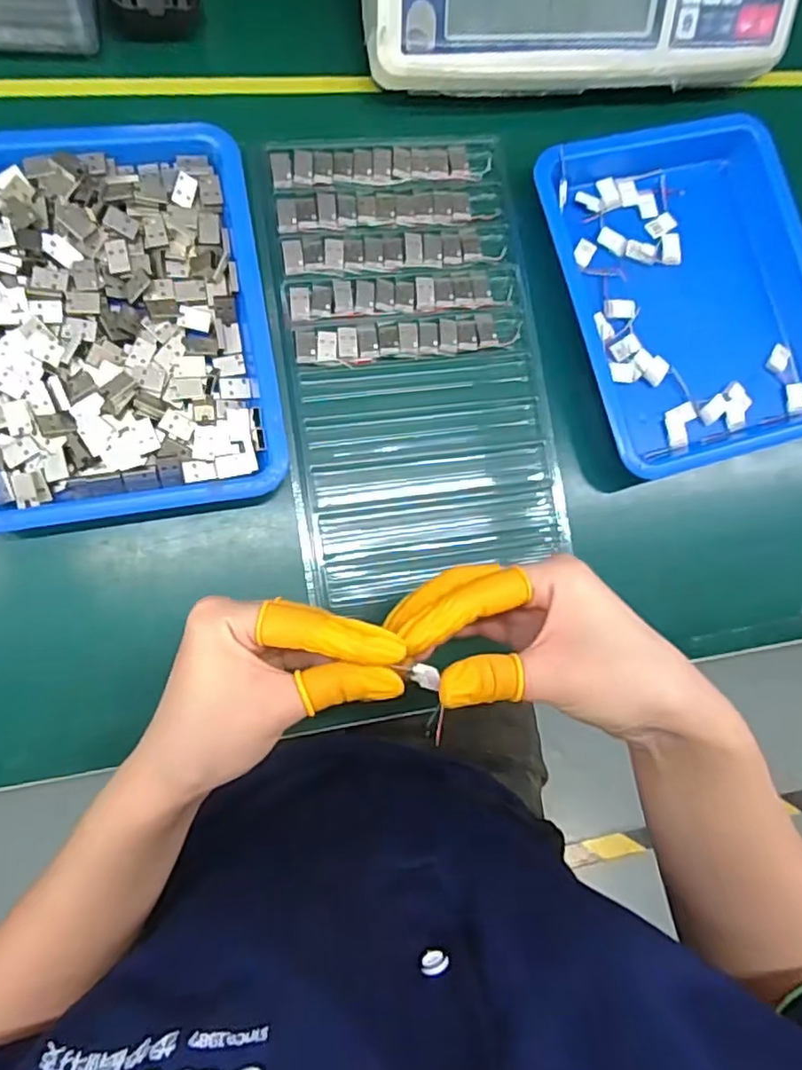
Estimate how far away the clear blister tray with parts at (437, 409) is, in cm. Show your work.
Edge pixels: (315, 143), (378, 622)
Physical span ~ 29.6 cm
Span in pixels = sqrt((378 - 315)**2 + (622 - 143)**2) = 483 px
Focal length ~ 620 px
Distance = focal length * physical span / span in pixels = 620 * 29.6 / 483 = 38.0 cm
